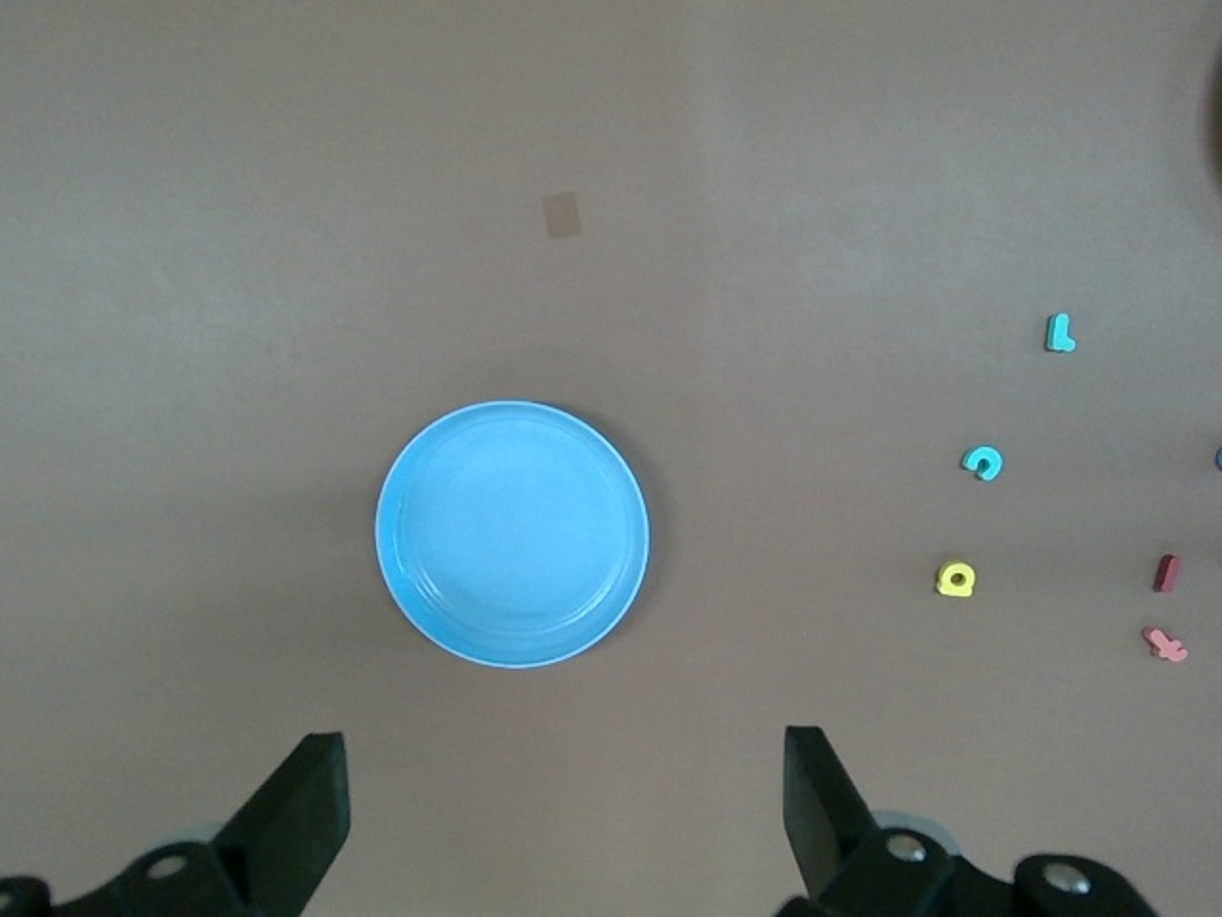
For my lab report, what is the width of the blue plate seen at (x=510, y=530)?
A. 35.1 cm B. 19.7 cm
B
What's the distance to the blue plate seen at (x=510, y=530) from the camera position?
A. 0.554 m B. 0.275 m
A
